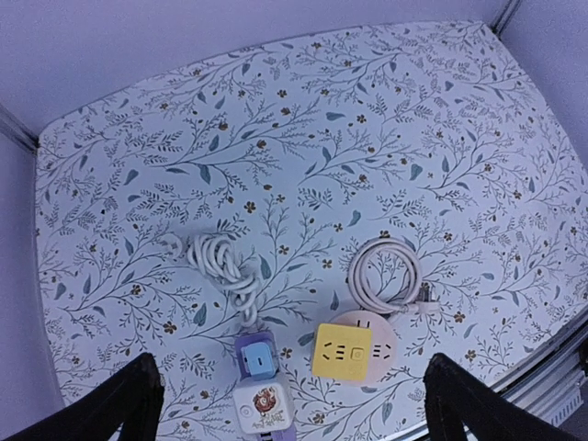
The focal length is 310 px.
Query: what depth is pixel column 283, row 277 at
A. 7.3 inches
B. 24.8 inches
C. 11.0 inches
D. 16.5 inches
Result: D
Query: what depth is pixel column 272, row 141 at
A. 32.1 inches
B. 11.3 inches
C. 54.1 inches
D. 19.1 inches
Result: D
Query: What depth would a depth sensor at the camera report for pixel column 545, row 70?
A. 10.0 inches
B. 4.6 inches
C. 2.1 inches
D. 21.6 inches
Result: D
